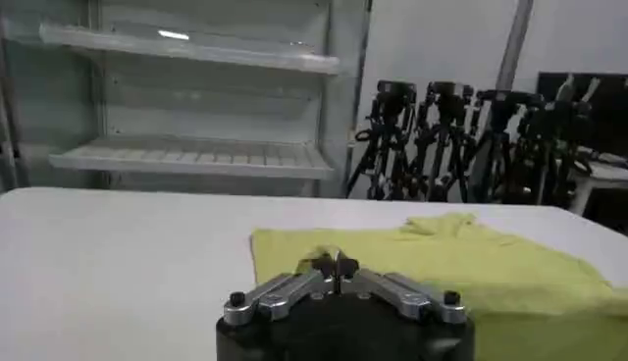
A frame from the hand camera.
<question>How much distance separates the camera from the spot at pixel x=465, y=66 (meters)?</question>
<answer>1.77 meters</answer>
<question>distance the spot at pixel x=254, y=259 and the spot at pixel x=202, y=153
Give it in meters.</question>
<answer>0.84 meters</answer>
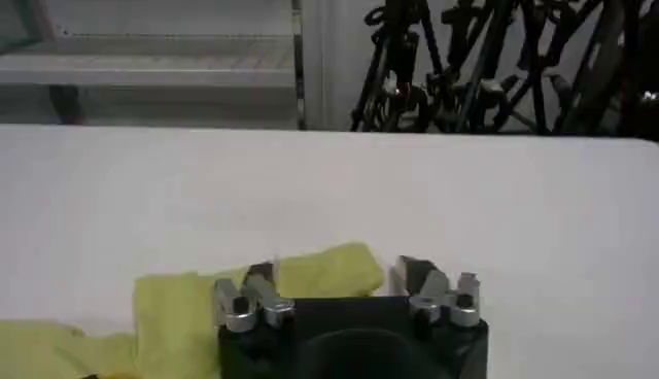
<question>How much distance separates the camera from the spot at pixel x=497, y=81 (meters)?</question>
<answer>1.01 meters</answer>
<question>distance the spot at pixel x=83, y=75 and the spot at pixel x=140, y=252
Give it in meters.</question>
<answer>0.85 meters</answer>
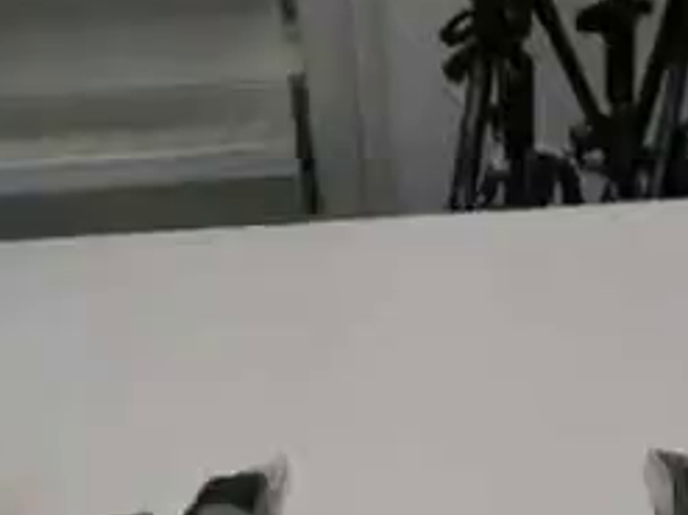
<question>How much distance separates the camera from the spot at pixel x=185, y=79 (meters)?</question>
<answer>1.53 meters</answer>
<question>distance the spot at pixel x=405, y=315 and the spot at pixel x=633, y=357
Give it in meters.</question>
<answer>0.14 meters</answer>
